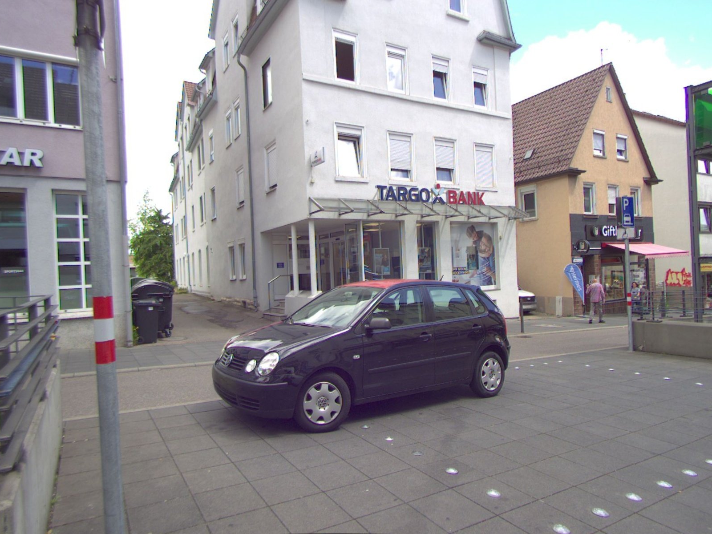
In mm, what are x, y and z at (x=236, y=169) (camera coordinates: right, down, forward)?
(-5247, -4068, 18923)

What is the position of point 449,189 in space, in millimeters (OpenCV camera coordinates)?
(3236, -2601, 15404)

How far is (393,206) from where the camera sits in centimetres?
1487

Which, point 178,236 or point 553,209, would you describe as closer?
point 553,209

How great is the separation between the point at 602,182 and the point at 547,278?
537cm

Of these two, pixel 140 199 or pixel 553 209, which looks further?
pixel 140 199

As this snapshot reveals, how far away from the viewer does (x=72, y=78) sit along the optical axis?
5.58ft

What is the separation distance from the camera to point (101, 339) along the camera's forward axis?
33.4 ft

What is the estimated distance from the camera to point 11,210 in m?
12.0

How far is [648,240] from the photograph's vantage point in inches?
900

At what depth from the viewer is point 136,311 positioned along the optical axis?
10784mm

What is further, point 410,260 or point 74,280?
point 410,260

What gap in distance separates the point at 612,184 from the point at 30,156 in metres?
23.9

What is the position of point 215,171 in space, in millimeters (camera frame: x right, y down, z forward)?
(-6918, -4492, 21259)

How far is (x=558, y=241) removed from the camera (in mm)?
20541

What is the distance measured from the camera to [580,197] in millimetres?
20845

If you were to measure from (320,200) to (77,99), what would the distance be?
462 inches

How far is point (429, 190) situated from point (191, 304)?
11.1 metres

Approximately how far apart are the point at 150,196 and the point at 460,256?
63.9m

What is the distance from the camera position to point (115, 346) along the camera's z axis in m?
9.92

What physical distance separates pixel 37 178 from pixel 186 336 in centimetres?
485

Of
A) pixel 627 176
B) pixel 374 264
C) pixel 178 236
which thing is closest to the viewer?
pixel 374 264

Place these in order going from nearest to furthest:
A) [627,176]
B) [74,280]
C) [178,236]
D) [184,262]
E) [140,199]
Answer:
[74,280]
[627,176]
[184,262]
[178,236]
[140,199]
